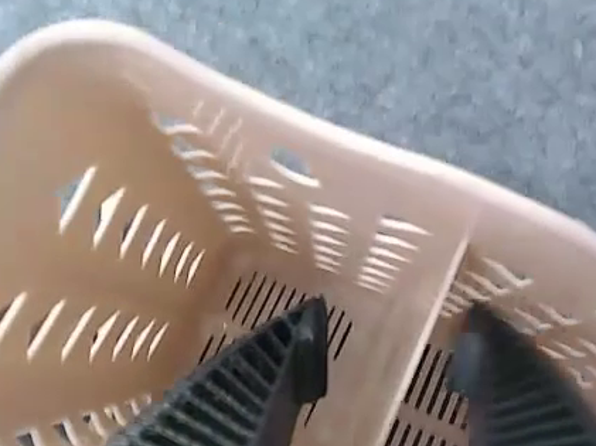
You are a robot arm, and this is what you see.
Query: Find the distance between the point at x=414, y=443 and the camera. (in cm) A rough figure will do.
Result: ~22 centimeters
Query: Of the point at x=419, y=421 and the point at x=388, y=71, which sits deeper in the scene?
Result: the point at x=388, y=71
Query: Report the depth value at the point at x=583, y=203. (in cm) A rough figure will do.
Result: ~24 centimeters
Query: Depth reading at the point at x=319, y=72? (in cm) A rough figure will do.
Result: ~26 centimeters
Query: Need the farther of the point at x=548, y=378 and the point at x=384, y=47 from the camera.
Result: the point at x=384, y=47
